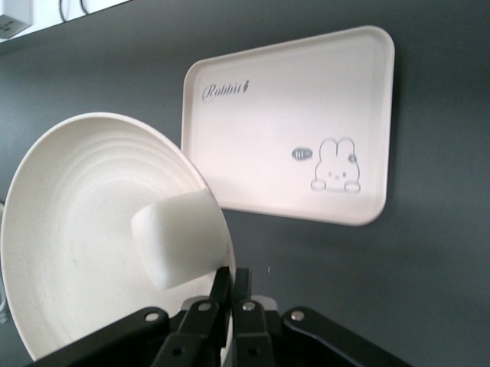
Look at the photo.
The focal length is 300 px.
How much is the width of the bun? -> Approximately 44 millimetres
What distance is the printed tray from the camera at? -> Approximately 387 millimetres
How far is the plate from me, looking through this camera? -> Approximately 210 millimetres
